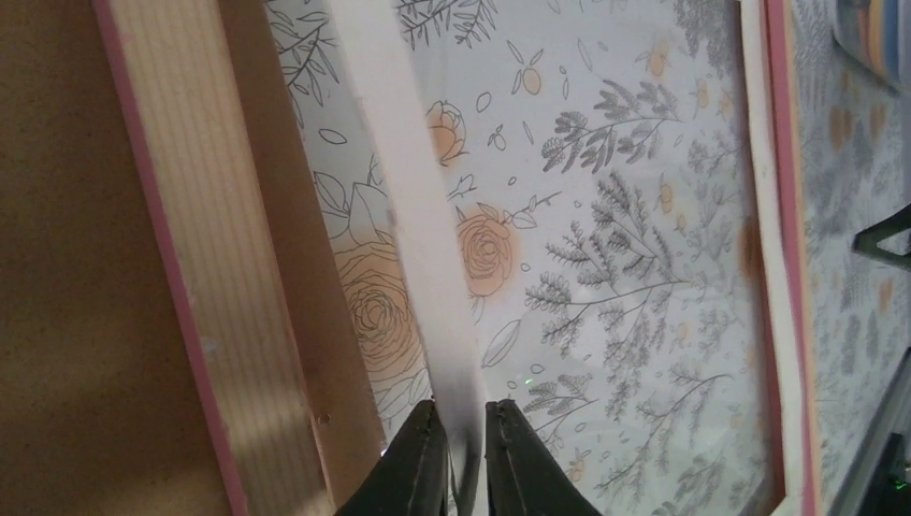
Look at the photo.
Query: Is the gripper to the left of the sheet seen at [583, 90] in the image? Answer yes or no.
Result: Yes.
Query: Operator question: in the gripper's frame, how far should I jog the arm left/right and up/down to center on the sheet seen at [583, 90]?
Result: The in-plane displacement from the gripper axis to the sheet seen at [583, 90] amounts to 1.8 in right and 2.1 in up.
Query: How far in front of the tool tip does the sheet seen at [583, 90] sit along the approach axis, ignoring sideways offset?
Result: Moving straight along its axis, the tool tip reaches the level of the sheet seen at [583, 90] after 4.8 in.
